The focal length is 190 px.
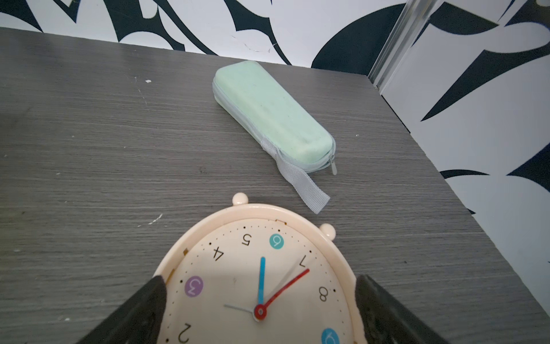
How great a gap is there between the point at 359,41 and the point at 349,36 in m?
0.025

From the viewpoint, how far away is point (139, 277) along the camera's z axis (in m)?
0.133

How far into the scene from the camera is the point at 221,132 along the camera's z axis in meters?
0.231

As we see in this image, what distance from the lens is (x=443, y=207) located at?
8.62 inches

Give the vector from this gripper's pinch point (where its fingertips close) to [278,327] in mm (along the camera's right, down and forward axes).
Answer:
(6, 22, 1)

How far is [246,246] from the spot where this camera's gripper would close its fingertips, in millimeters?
34

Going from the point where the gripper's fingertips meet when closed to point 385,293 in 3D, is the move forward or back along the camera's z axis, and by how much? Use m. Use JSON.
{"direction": "back", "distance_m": 0.020}

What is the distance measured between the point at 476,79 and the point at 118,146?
457mm

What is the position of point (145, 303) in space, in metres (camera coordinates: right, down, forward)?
(-0.050, 0.050, 0.077)

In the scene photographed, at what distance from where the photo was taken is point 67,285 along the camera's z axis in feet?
0.410

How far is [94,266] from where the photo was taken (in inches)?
5.24

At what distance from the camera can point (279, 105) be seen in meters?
0.213

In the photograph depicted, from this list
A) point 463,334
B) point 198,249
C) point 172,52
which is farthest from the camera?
point 172,52

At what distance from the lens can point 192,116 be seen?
0.241 meters

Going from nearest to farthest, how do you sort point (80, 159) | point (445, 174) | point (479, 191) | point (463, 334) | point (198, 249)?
1. point (198, 249)
2. point (463, 334)
3. point (80, 159)
4. point (479, 191)
5. point (445, 174)

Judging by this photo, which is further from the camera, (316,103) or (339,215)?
(316,103)

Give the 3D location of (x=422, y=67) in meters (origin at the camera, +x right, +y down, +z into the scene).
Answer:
(0.276, -0.174, 0.346)

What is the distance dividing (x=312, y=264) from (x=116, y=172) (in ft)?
0.610

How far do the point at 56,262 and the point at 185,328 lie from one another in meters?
0.114

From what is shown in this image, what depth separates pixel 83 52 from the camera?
30.7 cm

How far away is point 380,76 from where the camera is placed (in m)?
0.418

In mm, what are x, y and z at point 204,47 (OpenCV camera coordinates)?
(-124, -222, 370)

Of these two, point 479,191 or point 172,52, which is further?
point 172,52

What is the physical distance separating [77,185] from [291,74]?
338 millimetres

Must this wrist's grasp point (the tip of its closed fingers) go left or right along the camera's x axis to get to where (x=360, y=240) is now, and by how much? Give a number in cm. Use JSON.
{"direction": "right", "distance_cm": 8.6}

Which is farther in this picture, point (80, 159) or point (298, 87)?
point (298, 87)

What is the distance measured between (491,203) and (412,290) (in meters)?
0.201
